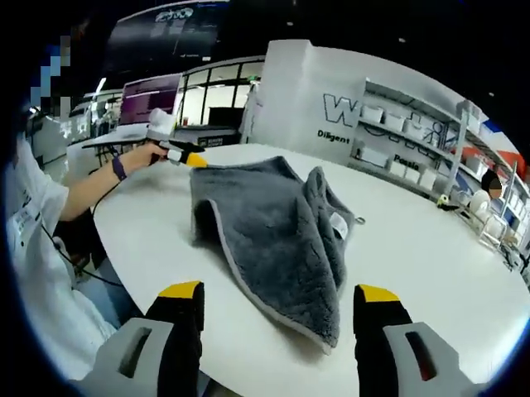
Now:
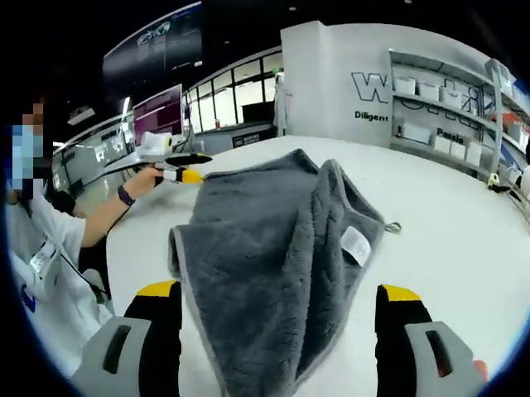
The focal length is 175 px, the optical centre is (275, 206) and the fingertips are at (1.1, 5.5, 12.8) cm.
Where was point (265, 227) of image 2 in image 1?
[273, 208]
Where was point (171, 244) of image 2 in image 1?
[195, 215]
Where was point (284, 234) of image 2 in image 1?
[288, 214]
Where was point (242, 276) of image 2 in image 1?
[265, 242]
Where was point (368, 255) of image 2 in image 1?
[346, 234]
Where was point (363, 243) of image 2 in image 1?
[344, 225]
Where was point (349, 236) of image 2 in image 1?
[334, 218]
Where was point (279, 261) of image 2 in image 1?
[292, 231]
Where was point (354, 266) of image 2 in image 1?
[339, 239]
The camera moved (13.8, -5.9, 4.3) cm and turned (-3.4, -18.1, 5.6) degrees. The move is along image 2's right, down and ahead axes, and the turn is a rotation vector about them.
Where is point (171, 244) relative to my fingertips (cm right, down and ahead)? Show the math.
In image 1: (195, 215)
Lens distortion: too large to triangulate
Depth ≈ 26.8 cm
Right of the camera ≈ -18.6 cm
Down from the camera ≈ 6.9 cm
From the fingertips = (right, down, depth) - fingertips = (-18.6, 6.9, 26.8) - (1.1, 5.5, 12.8) = (-19.7, 1.4, 14.0) cm
Between the fingers? no
